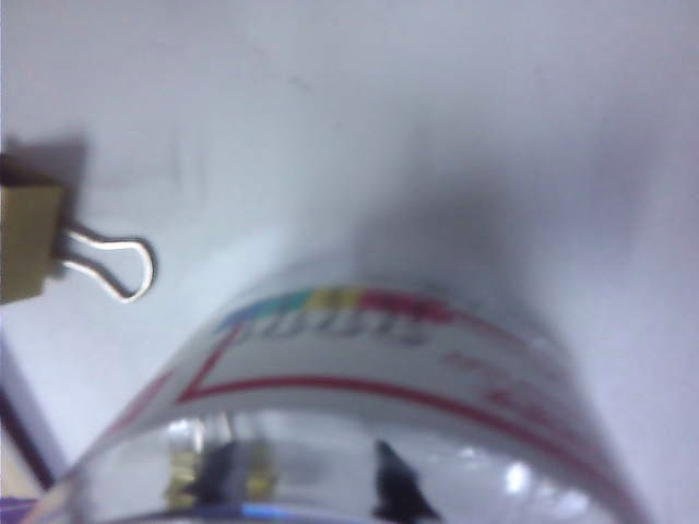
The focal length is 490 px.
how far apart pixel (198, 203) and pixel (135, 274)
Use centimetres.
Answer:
Roughly 2.1 cm.
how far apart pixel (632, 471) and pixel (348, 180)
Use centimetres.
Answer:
Roughly 8.4 cm.
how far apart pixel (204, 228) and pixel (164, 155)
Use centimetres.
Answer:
Roughly 1.5 cm.
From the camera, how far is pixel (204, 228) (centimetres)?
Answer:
Depth: 9.7 cm.
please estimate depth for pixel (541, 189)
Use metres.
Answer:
Estimated at 0.087 m.
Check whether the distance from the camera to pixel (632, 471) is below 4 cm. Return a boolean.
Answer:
false
